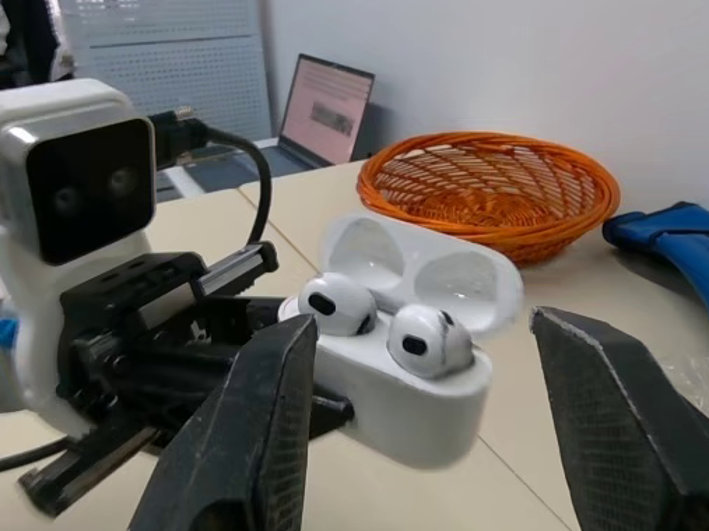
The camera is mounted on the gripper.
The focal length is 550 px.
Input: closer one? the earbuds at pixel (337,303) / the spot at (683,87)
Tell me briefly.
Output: It's the earbuds at pixel (337,303).
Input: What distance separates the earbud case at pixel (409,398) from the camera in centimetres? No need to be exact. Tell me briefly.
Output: 13 centimetres.
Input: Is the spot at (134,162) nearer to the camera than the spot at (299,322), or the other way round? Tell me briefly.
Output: The spot at (299,322) is closer.
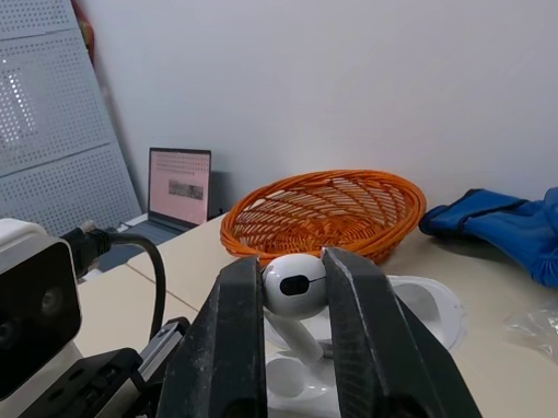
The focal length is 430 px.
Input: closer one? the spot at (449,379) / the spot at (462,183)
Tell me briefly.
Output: It's the spot at (449,379).
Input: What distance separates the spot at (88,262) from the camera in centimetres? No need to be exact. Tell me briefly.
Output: 17 centimetres.
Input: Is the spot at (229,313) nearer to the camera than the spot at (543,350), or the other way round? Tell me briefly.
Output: The spot at (229,313) is closer.
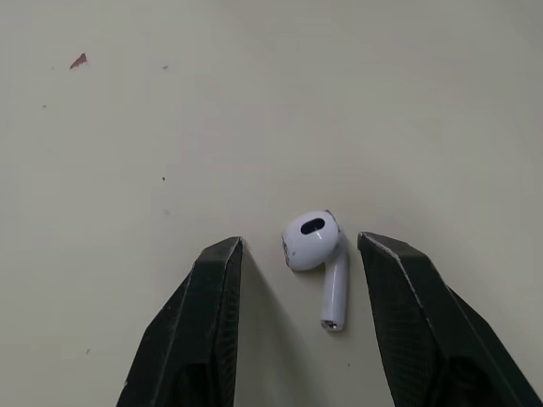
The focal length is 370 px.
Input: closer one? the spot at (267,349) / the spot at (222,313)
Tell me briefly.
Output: It's the spot at (222,313).
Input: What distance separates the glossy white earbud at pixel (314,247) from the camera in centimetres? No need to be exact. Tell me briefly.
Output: 10 centimetres.
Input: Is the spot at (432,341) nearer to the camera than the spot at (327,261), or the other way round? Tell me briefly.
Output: The spot at (432,341) is closer.
